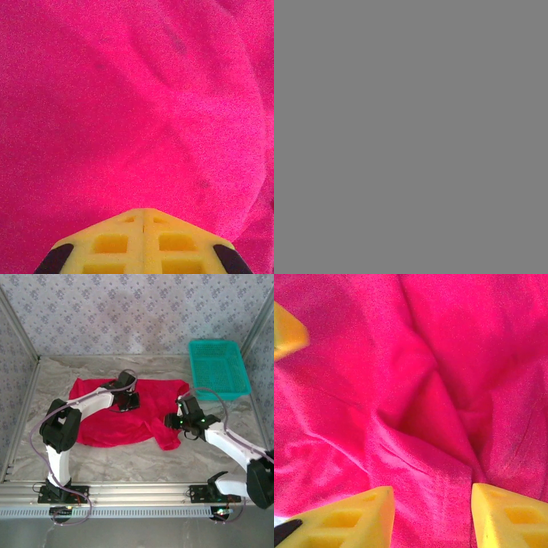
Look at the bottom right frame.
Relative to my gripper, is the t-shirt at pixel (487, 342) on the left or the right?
Right
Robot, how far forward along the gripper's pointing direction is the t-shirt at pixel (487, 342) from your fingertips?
0.106 m
